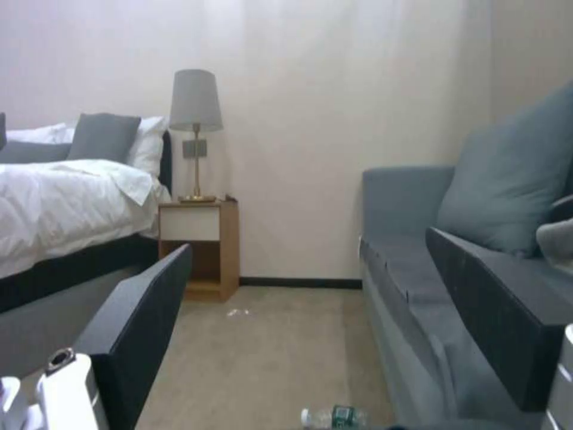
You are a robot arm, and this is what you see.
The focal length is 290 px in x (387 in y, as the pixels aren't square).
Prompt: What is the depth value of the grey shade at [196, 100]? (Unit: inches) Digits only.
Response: 66.3

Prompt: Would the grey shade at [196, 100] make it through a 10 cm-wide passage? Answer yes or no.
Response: No.

